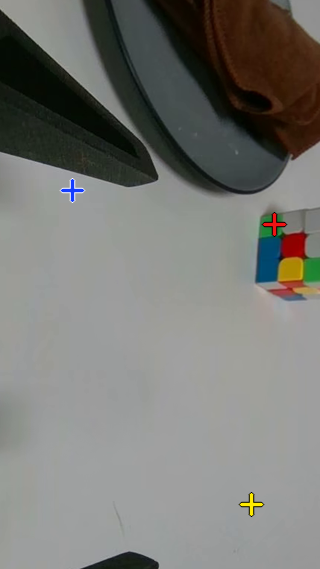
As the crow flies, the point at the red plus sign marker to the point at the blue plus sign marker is 8 inches.
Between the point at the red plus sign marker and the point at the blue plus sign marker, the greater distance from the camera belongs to the point at the red plus sign marker.
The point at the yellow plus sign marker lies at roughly 14 inches from the camera.
